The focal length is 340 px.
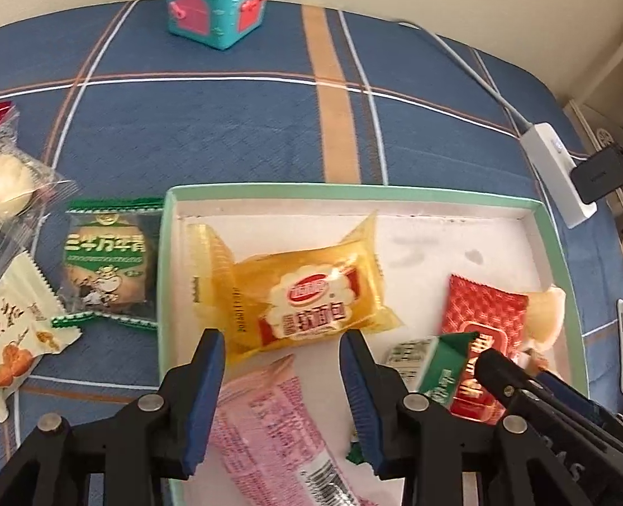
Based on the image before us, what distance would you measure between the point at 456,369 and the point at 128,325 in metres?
0.167

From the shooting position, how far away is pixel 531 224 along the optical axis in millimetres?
254

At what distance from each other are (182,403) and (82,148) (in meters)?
0.195

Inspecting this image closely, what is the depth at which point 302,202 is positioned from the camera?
19.5cm

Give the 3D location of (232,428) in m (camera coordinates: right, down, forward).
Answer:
(-0.032, 0.074, 0.128)

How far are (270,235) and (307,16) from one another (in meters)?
0.264

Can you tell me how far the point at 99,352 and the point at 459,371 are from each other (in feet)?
0.599

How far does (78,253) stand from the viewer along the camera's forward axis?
14.7 centimetres

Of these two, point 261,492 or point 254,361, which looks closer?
point 261,492

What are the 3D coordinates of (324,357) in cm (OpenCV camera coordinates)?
(0.8, 5.6, 18.0)

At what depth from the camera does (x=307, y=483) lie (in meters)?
0.125

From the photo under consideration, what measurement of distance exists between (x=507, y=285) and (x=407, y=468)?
0.212m

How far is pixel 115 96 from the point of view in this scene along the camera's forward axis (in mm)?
206

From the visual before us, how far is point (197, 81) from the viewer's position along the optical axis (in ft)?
0.750

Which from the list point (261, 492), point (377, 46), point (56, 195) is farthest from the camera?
point (377, 46)

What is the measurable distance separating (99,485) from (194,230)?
0.483 ft

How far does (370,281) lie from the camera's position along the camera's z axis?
157mm

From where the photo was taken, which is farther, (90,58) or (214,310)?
(90,58)

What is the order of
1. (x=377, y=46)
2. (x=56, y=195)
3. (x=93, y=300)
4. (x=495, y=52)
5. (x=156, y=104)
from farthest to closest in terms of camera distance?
(x=495, y=52)
(x=377, y=46)
(x=156, y=104)
(x=56, y=195)
(x=93, y=300)

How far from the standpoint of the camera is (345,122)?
24.3 centimetres

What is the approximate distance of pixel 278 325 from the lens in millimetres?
136

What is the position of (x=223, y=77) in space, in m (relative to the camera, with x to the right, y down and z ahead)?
(-0.066, -0.136, 0.235)
